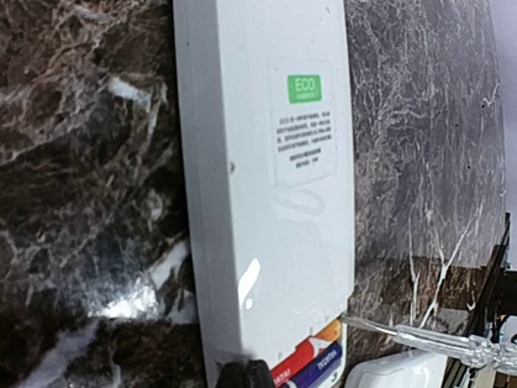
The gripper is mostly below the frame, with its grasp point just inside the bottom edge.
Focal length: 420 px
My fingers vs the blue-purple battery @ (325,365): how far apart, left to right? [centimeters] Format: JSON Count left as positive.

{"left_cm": -2.5}

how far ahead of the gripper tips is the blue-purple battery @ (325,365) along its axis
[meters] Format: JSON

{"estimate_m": 0.020}

